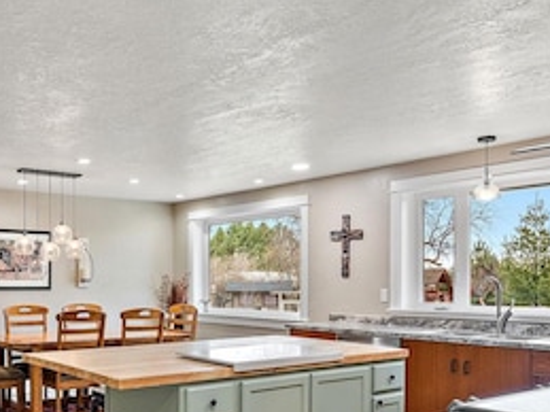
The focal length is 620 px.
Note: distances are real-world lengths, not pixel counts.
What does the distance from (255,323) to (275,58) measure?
14.5 ft

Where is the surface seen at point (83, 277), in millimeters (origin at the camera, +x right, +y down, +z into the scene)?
(-2297, 850, 7100)

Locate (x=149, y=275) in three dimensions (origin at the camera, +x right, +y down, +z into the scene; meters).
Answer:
(-1.64, 0.90, 7.87)

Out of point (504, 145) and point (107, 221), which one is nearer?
point (504, 145)

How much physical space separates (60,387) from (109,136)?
6.45 ft

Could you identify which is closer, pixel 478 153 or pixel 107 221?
pixel 478 153

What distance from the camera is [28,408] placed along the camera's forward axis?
203 inches

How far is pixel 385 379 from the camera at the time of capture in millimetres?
3560

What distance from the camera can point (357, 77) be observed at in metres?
3.44

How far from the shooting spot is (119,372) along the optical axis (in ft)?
7.94

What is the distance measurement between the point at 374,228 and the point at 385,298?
65 cm

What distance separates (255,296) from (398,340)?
101 inches

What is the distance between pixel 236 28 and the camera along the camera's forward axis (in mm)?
2705

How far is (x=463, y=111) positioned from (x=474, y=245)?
1620 mm

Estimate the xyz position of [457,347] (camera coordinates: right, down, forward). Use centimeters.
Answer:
(124, 102, 463)

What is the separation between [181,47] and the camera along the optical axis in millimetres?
2859

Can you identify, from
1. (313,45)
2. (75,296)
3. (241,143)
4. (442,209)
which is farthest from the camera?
(75,296)

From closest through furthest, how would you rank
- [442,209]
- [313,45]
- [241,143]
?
[313,45] < [241,143] < [442,209]

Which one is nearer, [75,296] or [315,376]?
[315,376]

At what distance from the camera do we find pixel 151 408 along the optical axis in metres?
2.64

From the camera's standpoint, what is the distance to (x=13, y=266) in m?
6.51

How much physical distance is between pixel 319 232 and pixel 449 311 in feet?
4.94

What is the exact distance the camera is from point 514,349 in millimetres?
4354
